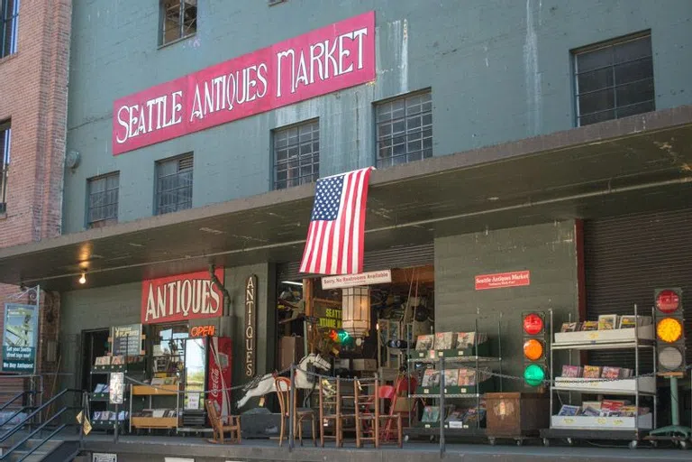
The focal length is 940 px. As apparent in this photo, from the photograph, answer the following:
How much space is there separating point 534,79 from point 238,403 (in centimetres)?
779

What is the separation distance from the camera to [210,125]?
18.6 m

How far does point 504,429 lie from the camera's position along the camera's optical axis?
13602 millimetres

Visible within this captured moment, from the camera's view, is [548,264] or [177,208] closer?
[548,264]

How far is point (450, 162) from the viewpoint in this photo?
1204cm

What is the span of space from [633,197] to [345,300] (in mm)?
6523

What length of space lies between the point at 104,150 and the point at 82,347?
466cm

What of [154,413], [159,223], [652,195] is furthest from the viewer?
[154,413]

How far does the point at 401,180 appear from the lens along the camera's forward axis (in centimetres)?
1265

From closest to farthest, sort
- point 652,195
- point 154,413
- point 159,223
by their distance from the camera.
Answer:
point 652,195 → point 159,223 → point 154,413

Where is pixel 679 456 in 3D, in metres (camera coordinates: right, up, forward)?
(3.84, -2.59, 10.82)

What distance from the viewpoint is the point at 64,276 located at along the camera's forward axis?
20.4 m

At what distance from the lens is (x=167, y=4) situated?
20.3 m

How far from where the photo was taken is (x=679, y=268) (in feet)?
44.6

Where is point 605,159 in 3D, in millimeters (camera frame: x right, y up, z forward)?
(3214, 886, 11633)

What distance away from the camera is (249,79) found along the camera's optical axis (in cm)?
1798

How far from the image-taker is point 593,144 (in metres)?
11.0

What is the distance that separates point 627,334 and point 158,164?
1075 centimetres

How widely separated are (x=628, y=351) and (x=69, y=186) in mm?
13144

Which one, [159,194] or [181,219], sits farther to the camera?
[159,194]

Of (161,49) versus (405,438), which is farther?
(161,49)

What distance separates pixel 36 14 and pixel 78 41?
1322 mm

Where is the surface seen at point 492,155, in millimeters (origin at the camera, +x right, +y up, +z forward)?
(1811, 931, 11641)
